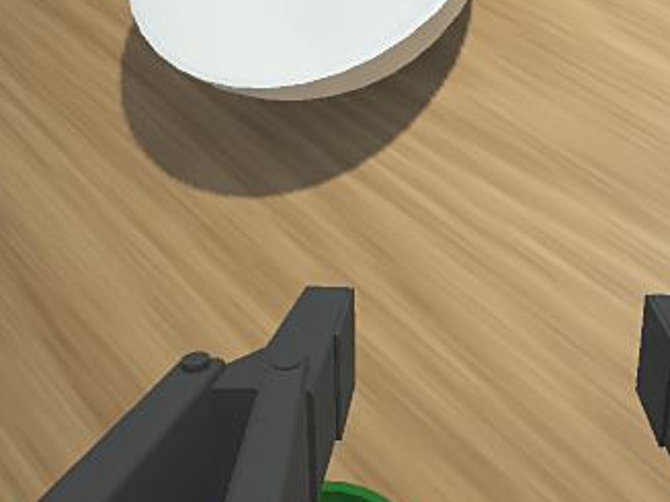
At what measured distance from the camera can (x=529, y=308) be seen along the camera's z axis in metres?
0.267

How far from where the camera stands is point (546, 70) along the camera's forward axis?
0.965 feet

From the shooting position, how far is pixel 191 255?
1.088 feet

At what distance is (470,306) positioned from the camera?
0.276 m

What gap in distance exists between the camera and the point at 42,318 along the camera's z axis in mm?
350

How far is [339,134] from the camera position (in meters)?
0.323

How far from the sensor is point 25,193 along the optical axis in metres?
0.379

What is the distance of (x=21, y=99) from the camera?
0.403 meters

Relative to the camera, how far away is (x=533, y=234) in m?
0.275
